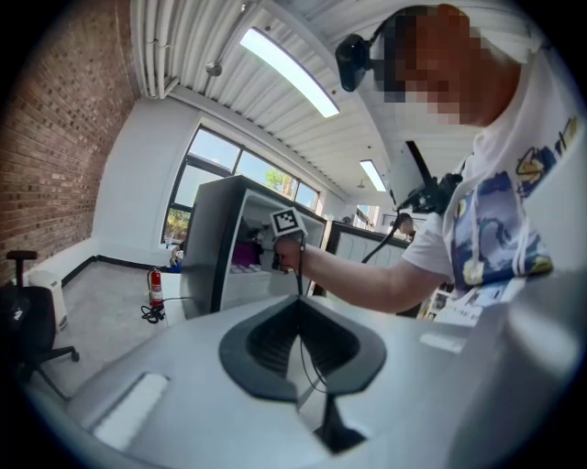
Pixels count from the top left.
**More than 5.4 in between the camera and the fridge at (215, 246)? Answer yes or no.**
Yes

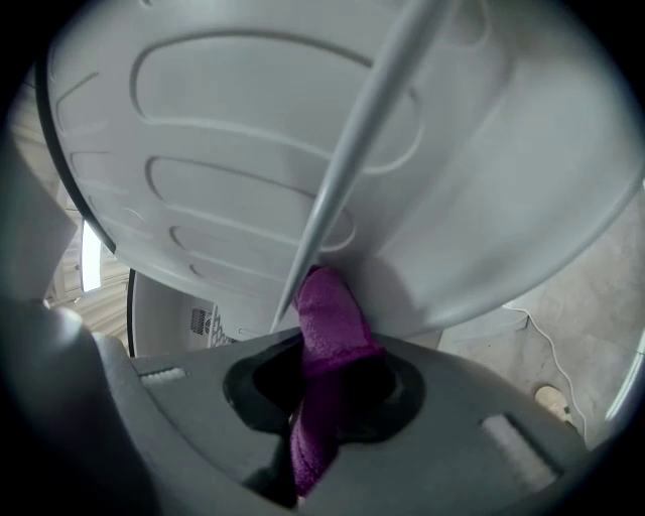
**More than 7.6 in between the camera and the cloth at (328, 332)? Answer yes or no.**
No

